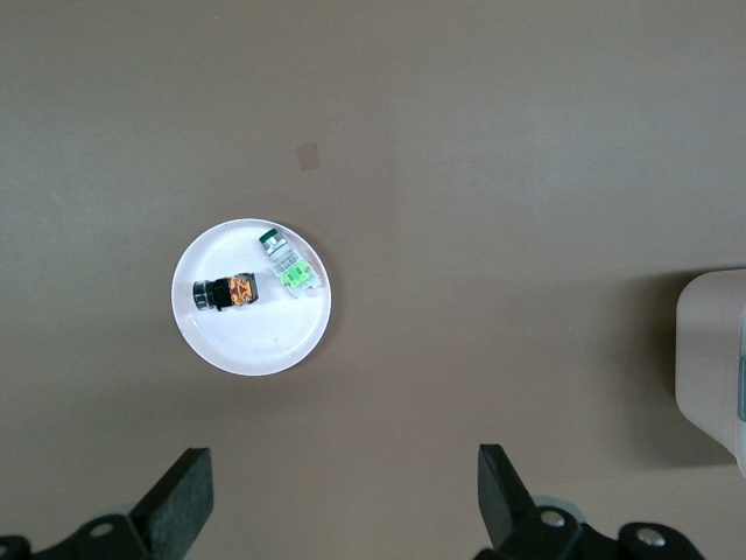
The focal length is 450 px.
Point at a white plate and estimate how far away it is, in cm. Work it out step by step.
Pixel: (262, 337)
Edge pixels: (171, 297), (330, 297)
Size in the image = 330 - 171 = 159 px
Physical size: about 18.6 cm
Depth = focal length * physical size / size in the image = 450 * 18.6 / 159 = 52.6 cm
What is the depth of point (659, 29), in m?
0.517
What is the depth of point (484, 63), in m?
0.517
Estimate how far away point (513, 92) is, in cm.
52.2
